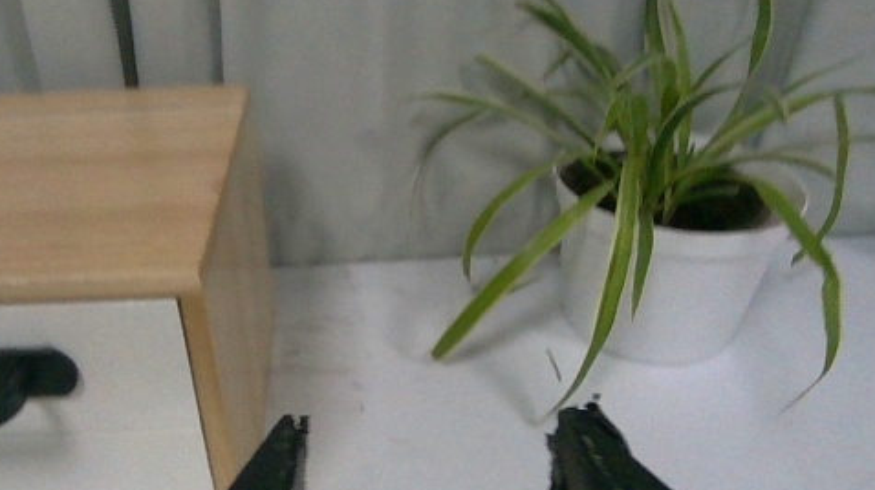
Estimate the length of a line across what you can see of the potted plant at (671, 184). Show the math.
Physical span ≈ 27.2 cm
Edges: (671, 361), (673, 3)
Span in pixels = √((673 - 671)² + (361 - 3)²) = 358 px
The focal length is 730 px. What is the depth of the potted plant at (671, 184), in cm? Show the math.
Distance = focal length × physical span / span in pixels = 730 × 27.2 / 358 = 55.5 cm
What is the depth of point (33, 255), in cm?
32.9
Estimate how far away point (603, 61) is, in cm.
57.5
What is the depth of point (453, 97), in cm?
56.1
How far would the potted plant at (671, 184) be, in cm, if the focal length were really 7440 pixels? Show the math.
Distance = focal length × physical span / span in pixels = 7440 × 27.2 / 358 = 565.3 cm
